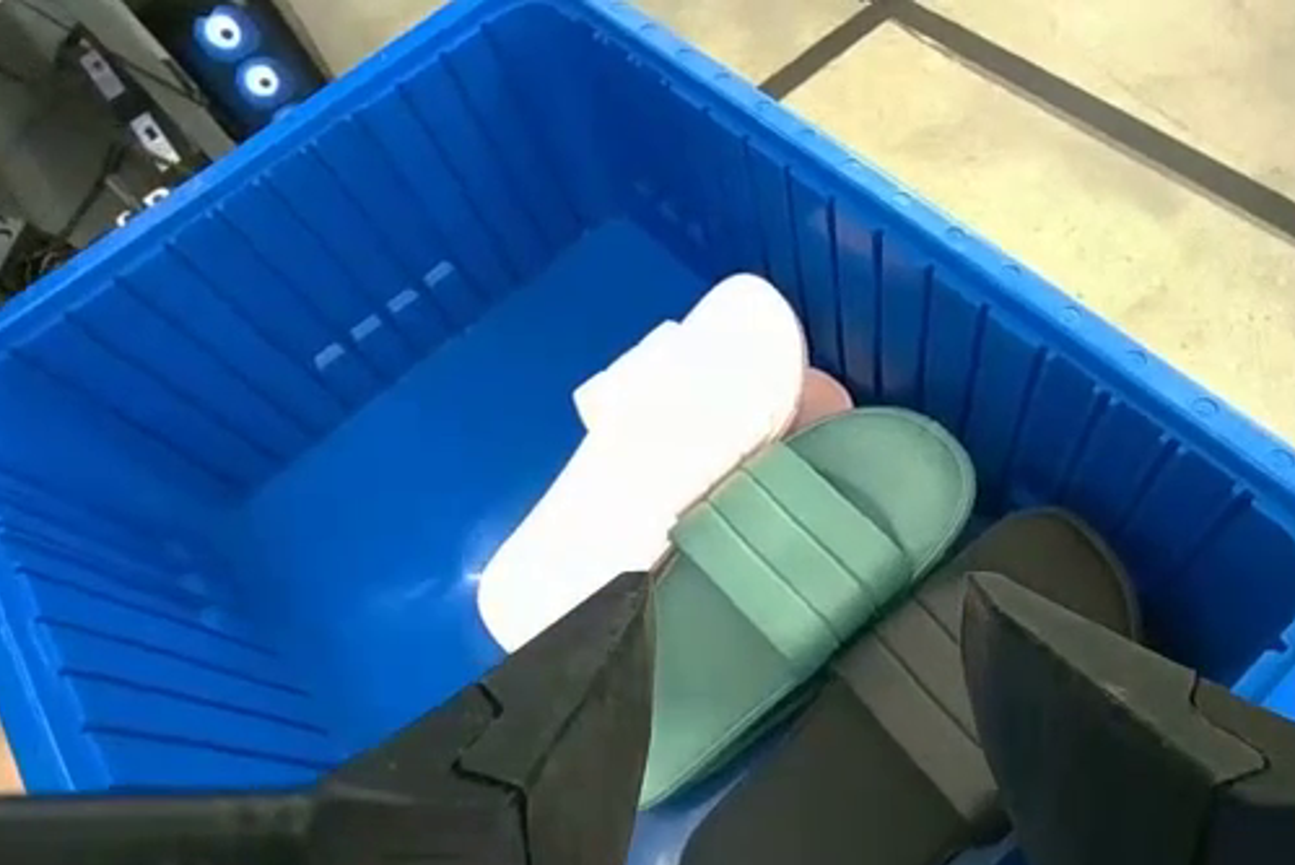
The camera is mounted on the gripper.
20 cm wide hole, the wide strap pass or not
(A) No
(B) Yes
(B) Yes
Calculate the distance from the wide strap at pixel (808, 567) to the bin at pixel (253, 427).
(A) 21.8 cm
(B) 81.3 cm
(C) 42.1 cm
(C) 42.1 cm
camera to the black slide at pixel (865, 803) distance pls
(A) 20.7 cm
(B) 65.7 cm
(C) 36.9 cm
(C) 36.9 cm
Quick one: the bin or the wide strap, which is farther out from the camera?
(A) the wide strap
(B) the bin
(B) the bin
